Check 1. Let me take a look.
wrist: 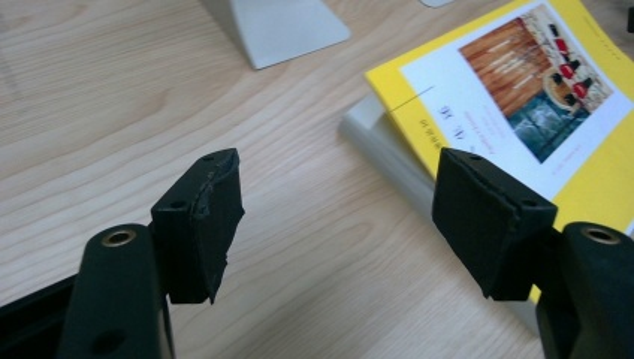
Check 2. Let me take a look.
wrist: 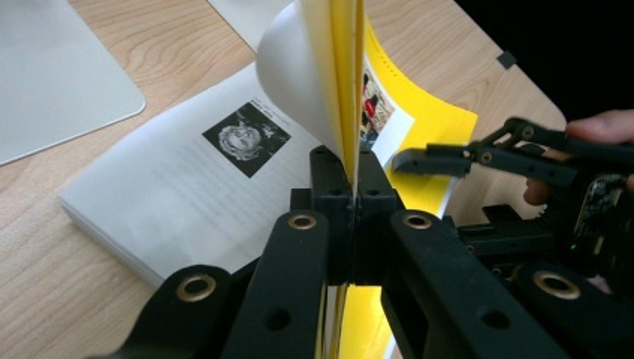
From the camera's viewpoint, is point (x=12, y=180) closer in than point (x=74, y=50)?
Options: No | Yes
Yes

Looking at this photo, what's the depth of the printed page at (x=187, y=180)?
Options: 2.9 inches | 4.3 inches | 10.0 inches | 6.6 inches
6.6 inches

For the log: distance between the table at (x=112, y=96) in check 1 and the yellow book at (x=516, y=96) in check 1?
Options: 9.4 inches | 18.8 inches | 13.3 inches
9.4 inches

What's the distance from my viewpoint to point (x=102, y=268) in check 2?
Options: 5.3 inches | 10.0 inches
5.3 inches

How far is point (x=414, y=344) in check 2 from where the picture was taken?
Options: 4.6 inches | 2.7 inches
2.7 inches

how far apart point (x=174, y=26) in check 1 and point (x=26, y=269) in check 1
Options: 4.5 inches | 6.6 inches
6.6 inches

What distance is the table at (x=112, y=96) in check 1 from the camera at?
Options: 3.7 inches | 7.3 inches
7.3 inches

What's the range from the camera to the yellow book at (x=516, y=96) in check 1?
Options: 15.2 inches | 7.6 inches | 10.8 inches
7.6 inches

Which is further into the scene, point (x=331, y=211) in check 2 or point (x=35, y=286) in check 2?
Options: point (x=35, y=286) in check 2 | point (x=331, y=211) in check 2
point (x=35, y=286) in check 2

